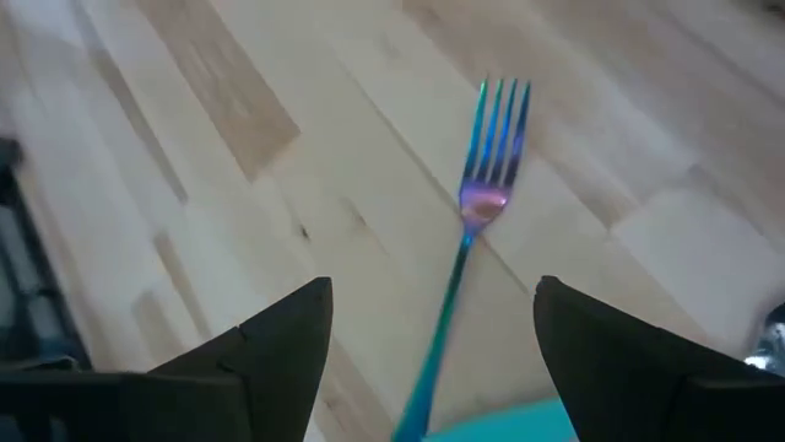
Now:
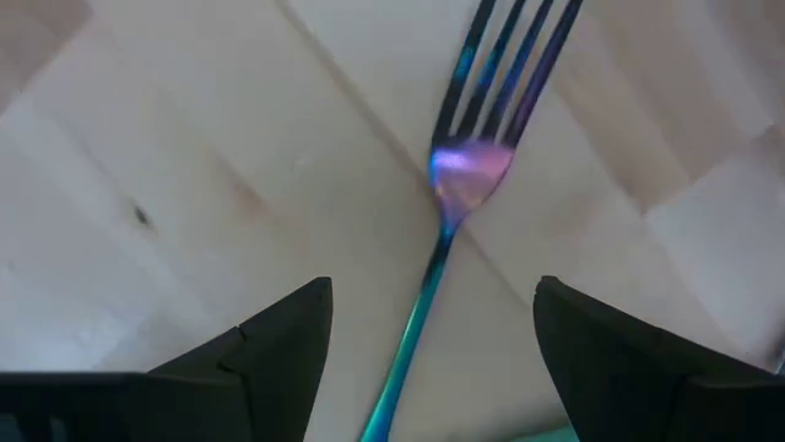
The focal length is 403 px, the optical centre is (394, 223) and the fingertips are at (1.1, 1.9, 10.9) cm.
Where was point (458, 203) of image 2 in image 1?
[476, 220]
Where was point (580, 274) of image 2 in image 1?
[569, 270]
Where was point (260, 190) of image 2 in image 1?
[365, 218]
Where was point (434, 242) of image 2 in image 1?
[460, 246]
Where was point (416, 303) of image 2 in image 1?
[446, 291]
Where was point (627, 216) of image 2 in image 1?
[597, 230]
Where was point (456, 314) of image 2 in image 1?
[475, 300]
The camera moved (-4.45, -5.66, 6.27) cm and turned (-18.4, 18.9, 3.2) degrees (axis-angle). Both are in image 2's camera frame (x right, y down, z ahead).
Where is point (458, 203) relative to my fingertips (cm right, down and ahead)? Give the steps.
Same point in image 1: (476, 220)
Lens distortion: small
With the camera's turn undone = (476, 220) rotated by (18.4, -18.9, -3.2) degrees = (337, 84)
Shift in x = 337 − 458 = -121 px
Pixels from centre = 337 − 394 = -57 px
Depth = (focal length × move right − pixels from centre × move ahead) ÷ shift = (403 × (-4.45) − (-57) × 6.27) ÷ (-121) = (-1793.35 − (-357.39)) ÷ (-121) = -1435.96 ÷ (-121) = 11.9 cm
Right of the camera = (x − centre x) × depth ÷ focal length = (458 − 394) × 11.9 ÷ 403 = 1.9 cm
Down from the camera = (y − centre y) × depth ÷ focal length = (203 − 223) × 11.9 ÷ 403 = -0.6 cm
From the fingertips = (right, down, depth) − fingertips = (1.9, -0.6, 11.9) − (1.1, 1.9, 10.9) = (0.8, -2.5, 1.0) cm
Would closing now pinch that exact spot? no
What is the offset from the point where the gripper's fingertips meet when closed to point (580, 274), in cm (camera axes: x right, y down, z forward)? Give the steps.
Same point in image 1: (569, 270)
Lens distortion: small
With the camera's turn undone = (569, 270) rotated by (18.4, -18.9, -3.2) degrees = (426, 134)
Shift in x = 426 − 580 = -154 px
Pixels from centre = 426 − 394 = 32 px
Depth = (focal length × move right − pixels from centre × move ahead) ÷ shift = (403 × (-4.45) − 32 × 6.27) ÷ (-154) = (-1793.35 − 200.64) ÷ (-154) = -1993.99 ÷ (-154) = 12.9 cm
Right of the camera = (x − centre x) × depth ÷ focal length = (580 − 394) × 12.9 ÷ 403 = 6.0 cm
Down from the camera = (y − centre y) × depth ÷ focal length = (274 − 223) × 12.9 ÷ 403 = 1.6 cm
From the fingertips = (right, down, depth) − fingertips = (6.0, 1.6, 12.9) − (1.1, 1.9, 10.9) = (4.9, -0.3, 2.0) cm
Would closing now pinch that exact spot? no
